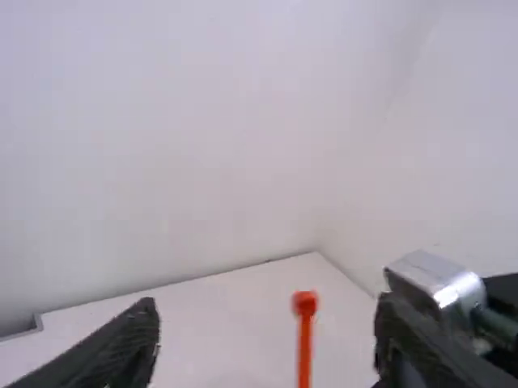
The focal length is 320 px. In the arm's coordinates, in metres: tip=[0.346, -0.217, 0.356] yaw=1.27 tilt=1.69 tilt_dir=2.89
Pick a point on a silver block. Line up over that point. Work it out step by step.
Silver block: pixel (429, 283)
Going straight down, the gripper lands: below the picture
Gap right in the picture ≈ 0.077 m
Gap up in the picture ≈ 0.046 m
Picture right, in the arm's axes = (cos(yaw), sin(yaw)) = (cos(1.27), sin(1.27)) = (0.296, 0.955)
Picture up, in the arm's axes = (-sin(yaw), cos(yaw)) = (-0.955, 0.296)
Move = gap right · picture right + gap up · picture up = 0.077 · (0.296, 0.955) + 0.046 · (-0.955, 0.296) = (-0.021, 0.087) m
New position = tip + move = (0.346, -0.217) + (-0.021, 0.087) = (0.325, -0.130) m
Distance to move = √((-0.021)² + 0.087²) = 0.089 m
Lined up already (within 0.02 m)? 0.089 ≥ 0.02, so no
